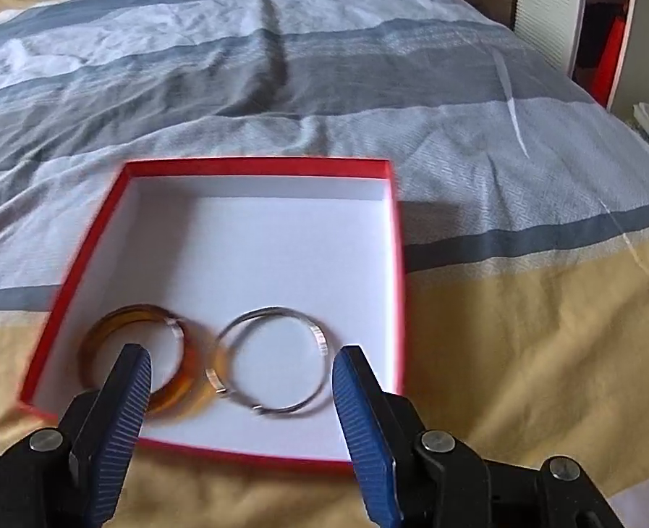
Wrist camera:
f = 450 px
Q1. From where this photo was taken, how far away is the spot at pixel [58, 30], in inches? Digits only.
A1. 29

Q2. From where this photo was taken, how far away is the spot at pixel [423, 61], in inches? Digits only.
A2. 20

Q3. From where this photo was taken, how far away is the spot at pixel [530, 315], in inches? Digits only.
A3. 10

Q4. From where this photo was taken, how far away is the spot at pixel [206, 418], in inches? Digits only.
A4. 9

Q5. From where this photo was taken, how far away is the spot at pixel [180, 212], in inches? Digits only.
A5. 13

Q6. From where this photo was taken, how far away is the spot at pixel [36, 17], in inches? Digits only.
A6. 34

